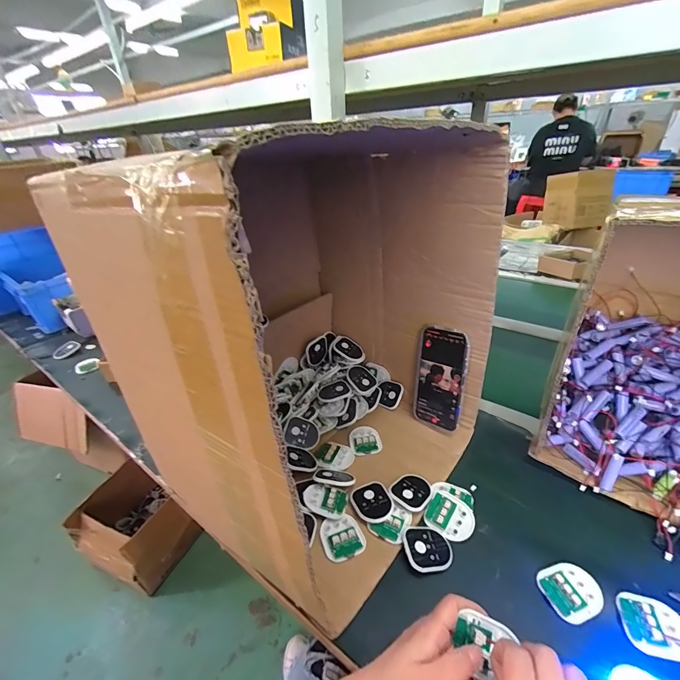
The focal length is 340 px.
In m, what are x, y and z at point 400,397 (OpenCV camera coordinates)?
(0.108, 0.103, 0.614)

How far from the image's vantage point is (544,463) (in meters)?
0.496

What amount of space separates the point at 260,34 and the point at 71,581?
1713 mm

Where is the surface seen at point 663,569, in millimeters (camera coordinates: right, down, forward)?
(364, 258, 385)

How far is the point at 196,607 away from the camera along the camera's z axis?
1.051 m

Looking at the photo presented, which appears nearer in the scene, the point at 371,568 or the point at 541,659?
the point at 541,659

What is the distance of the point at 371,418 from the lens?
0.595 meters

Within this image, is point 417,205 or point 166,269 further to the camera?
point 417,205

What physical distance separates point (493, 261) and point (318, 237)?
1.007 feet

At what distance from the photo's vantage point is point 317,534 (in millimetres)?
425

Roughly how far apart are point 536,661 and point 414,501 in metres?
0.206

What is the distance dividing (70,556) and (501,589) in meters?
1.545

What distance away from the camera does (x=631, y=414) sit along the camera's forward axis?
1.552 ft

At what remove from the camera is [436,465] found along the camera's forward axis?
1.672ft

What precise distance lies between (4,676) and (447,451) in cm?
142.9

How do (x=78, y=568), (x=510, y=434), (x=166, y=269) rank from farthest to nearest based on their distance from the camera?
(x=78, y=568), (x=510, y=434), (x=166, y=269)

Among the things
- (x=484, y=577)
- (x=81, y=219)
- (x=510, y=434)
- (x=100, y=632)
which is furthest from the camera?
(x=100, y=632)

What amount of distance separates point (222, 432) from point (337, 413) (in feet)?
1.195

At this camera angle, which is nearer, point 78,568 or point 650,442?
point 650,442

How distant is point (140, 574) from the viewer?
1040 mm

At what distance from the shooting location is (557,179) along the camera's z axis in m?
2.040

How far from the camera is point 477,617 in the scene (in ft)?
1.004

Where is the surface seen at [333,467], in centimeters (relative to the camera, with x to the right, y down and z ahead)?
(-1.0, 19.0, 51.3)
